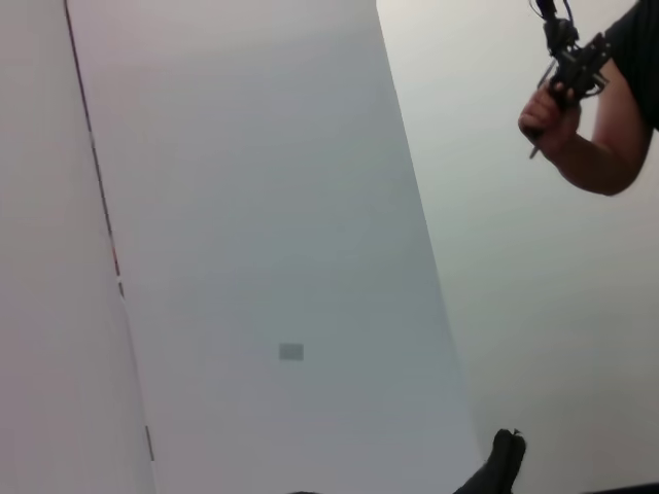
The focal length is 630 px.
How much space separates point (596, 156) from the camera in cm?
88.4

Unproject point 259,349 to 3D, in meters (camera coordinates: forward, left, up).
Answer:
(0.791, 0.079, -0.126)

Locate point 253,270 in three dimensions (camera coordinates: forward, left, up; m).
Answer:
(0.801, 0.088, -0.026)

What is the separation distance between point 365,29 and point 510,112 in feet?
3.735

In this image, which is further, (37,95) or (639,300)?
(639,300)

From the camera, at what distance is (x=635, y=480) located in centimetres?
170.2

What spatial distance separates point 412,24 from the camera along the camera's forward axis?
1900 millimetres

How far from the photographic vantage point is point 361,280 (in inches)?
30.96

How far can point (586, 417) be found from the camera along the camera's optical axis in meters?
1.724

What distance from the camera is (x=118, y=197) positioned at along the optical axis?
2.716ft

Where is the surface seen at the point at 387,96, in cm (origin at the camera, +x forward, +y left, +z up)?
(80.5, -8.3, 19.7)

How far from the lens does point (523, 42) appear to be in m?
1.847

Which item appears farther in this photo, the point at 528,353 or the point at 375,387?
the point at 528,353

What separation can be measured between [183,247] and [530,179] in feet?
4.191

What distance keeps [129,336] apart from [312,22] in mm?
471

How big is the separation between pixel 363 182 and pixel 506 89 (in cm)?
121.3

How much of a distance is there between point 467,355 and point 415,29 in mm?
979

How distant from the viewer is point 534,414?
1.736 m

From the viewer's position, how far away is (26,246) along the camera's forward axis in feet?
2.130

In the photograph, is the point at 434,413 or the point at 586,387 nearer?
the point at 434,413

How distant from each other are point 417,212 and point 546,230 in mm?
1116
